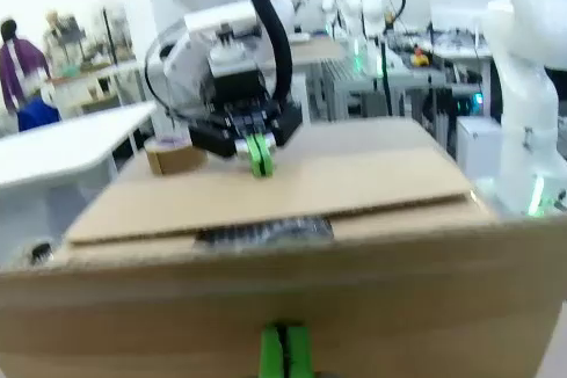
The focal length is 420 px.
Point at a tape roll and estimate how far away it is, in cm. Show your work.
Pixel: (171, 158)
Opposite edges: (147, 156), (205, 156)
Size in the image = 205 - 147 = 58 px
Actual size ≈ 10.7 cm
Distance = focal length · actual size / size in the image = 420 · 10.7 / 58 = 77.5 cm
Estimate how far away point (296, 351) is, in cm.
12.9
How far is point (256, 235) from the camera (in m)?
0.304
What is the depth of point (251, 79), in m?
0.457
